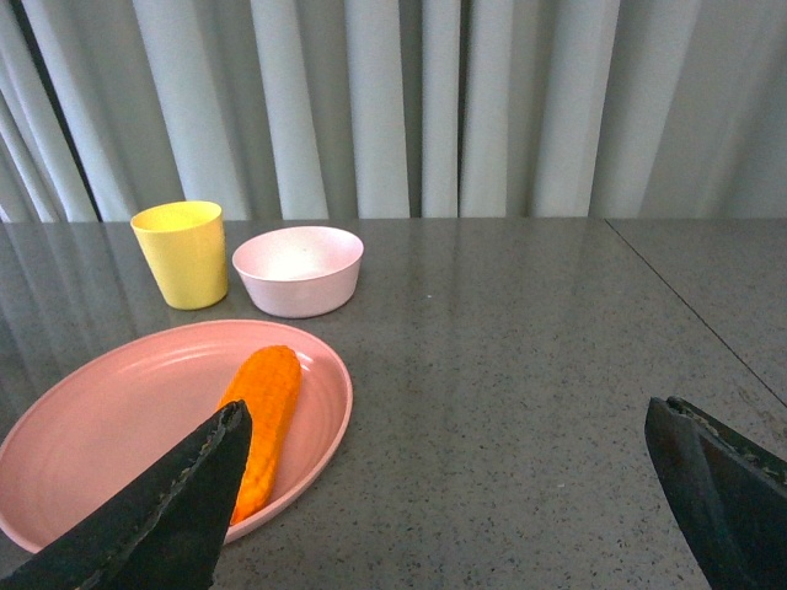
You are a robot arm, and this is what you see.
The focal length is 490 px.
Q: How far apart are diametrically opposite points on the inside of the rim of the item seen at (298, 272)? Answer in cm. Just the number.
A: 11.7
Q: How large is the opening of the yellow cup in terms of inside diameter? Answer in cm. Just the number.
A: 6.7
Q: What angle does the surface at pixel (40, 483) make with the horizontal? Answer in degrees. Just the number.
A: 35
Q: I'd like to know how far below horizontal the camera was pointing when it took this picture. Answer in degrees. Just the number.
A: 29
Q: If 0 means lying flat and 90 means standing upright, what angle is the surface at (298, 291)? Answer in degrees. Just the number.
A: 75
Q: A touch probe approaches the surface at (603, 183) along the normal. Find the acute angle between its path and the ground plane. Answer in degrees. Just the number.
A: 3
